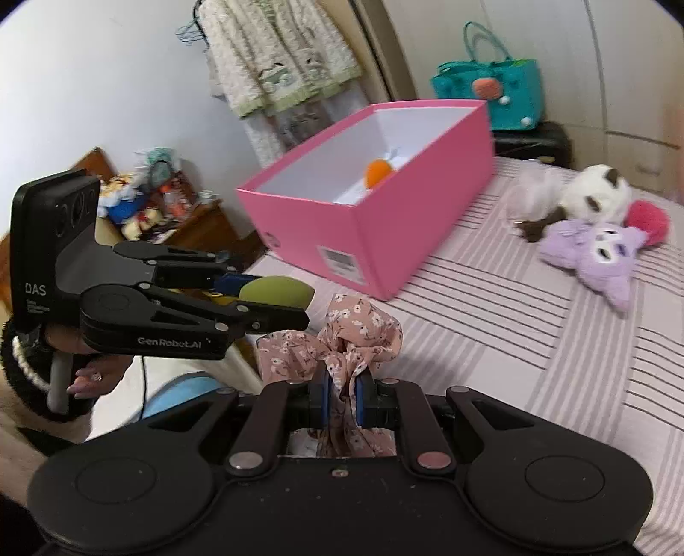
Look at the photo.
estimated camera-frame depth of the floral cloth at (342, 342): 154 mm
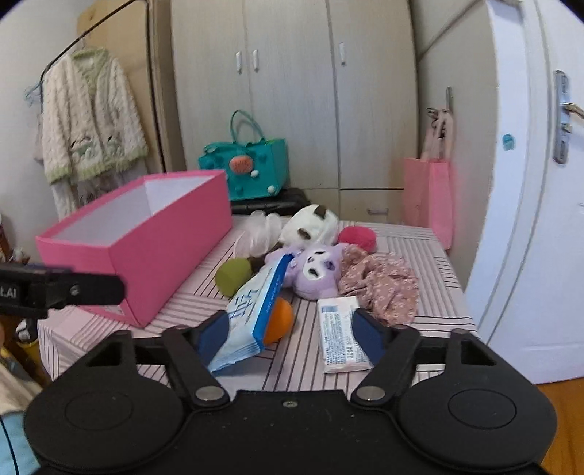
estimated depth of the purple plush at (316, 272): 310 mm
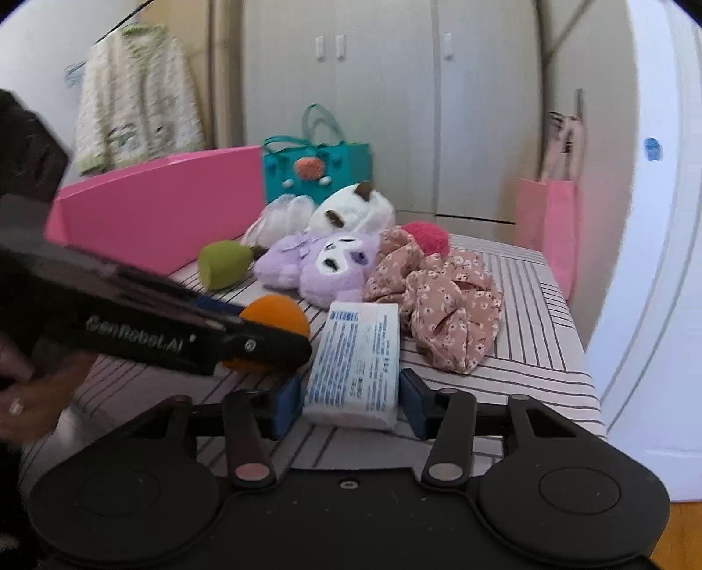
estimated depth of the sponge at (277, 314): 174 mm
